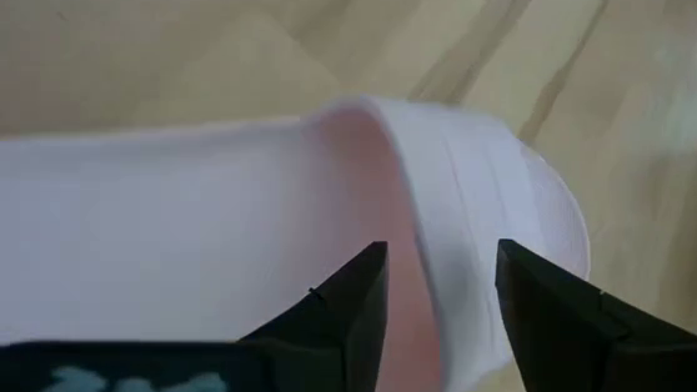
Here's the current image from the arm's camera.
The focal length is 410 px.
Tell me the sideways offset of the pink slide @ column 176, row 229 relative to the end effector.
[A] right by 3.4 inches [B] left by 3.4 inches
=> B
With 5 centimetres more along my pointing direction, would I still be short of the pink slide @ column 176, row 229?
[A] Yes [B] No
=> B
